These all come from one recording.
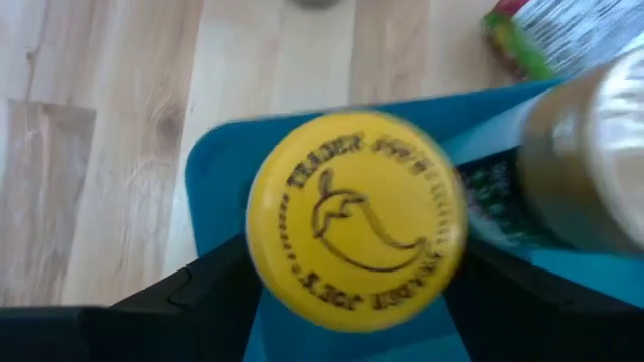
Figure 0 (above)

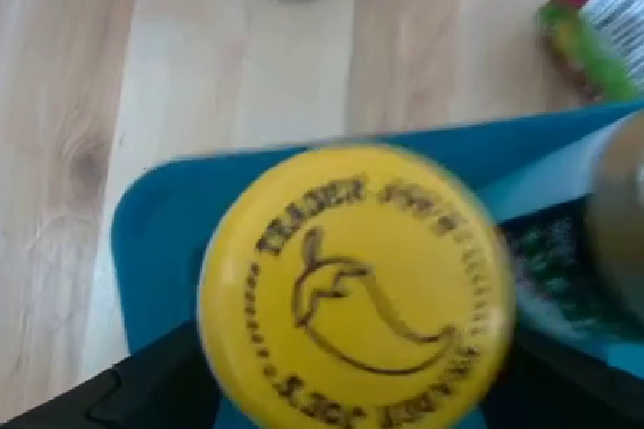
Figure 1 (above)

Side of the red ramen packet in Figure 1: right.
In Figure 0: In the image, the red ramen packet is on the right.
